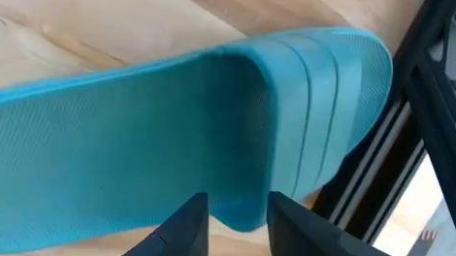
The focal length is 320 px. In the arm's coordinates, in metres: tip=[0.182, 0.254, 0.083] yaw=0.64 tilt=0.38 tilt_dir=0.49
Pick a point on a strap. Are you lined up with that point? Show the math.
Strap: at (322, 112)
Spot straight below the gripper: (183, 134)
Offset right in the image: about 0.058 m
Offset up in the image: about 0.018 m
Image right, in the arm's axes = (cos(yaw), sin(yaw)) = (cos(0.64), sin(0.64)) = (0.802, 0.597)
Image up, in the arm's axes = (-sin(yaw), cos(yaw)) = (-0.597, 0.802)
Move = offset right * image right + offset up * image up = 0.058 * (0.802, 0.597) + 0.018 * (-0.597, 0.802) = (0.036, 0.049) m
Goal = tip + move = (0.182, 0.254) + (0.036, 0.049) = (0.218, 0.303) m
Distance to move = sqrt(0.036^2 + 0.049^2) = 0.061 m
Lined up (within 0.02 m)? 0.061 >= 0.02, so no
